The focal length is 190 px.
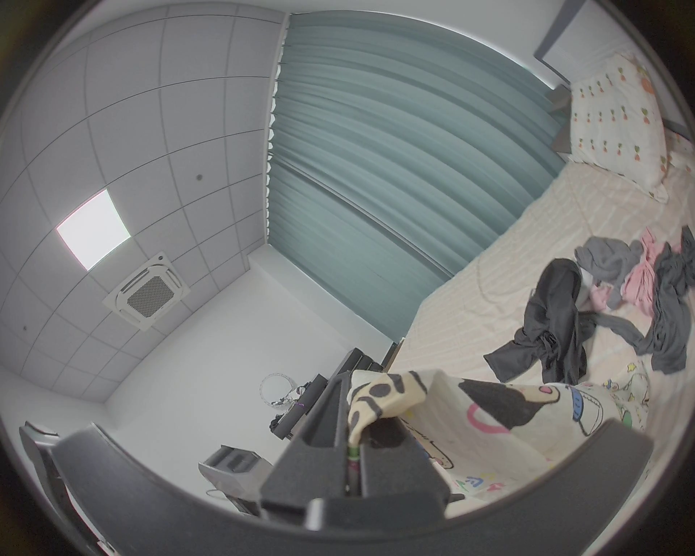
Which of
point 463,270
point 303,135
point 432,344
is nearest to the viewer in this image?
point 432,344

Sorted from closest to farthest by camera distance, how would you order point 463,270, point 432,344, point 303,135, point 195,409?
point 432,344, point 463,270, point 303,135, point 195,409

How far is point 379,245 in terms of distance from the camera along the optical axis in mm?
1963

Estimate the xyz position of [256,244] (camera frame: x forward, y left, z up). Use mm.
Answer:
(3118, 1614, 596)

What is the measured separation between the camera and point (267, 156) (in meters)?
2.03

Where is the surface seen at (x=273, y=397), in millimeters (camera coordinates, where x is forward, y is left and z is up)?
(2322, 1068, -1728)

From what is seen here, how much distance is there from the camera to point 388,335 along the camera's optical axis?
9.569ft

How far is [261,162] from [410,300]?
2.57 metres

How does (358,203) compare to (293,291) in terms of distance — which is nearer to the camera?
(358,203)

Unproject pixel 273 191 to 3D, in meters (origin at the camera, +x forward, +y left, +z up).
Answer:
(2.408, 1.046, 1.227)

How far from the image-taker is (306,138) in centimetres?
161.3

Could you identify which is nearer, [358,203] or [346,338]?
[358,203]

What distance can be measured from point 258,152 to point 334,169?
109.7 cm

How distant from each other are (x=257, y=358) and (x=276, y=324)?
61.9 cm

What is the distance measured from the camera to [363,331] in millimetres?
2882

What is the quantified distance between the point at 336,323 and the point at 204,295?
2.24m

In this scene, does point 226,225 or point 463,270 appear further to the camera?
point 226,225

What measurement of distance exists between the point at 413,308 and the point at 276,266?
228.1 centimetres

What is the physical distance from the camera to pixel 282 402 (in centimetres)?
230.6

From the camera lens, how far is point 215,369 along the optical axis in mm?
2290

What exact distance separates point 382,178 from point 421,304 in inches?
47.48

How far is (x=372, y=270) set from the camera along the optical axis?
7.360 feet

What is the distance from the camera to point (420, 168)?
126.4cm
